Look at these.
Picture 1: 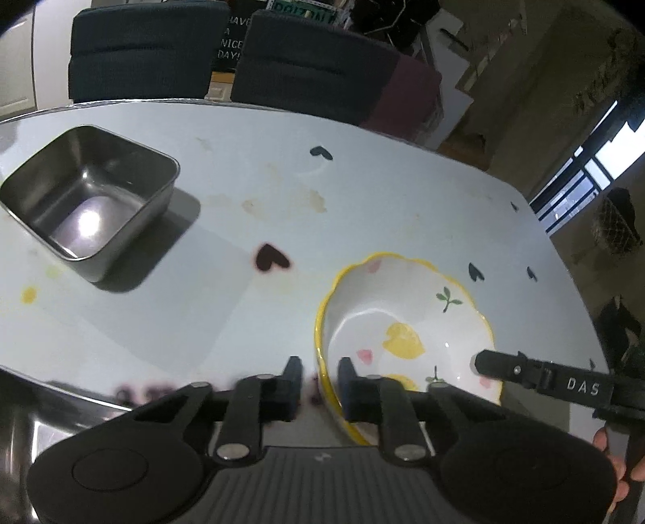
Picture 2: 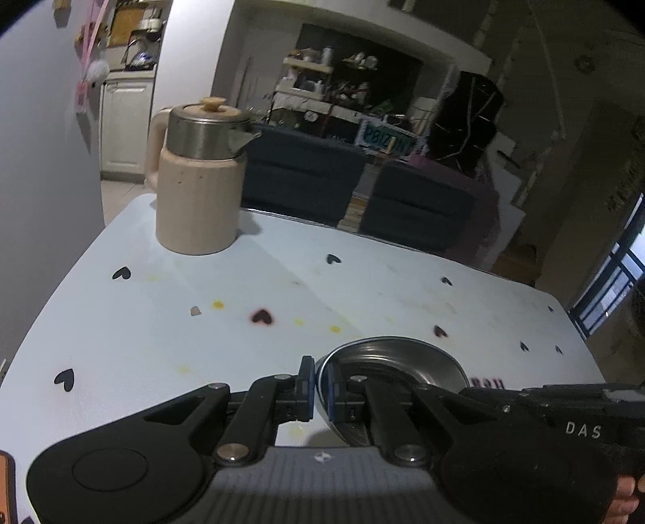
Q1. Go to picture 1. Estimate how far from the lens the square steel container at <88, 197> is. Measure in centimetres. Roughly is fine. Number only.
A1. 18

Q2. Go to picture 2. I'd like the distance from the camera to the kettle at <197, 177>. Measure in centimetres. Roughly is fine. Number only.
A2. 35

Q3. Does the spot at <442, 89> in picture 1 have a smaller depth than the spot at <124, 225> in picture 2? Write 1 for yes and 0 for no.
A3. 0

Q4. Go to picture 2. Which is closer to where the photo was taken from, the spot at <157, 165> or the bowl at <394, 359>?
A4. bowl at <394, 359>

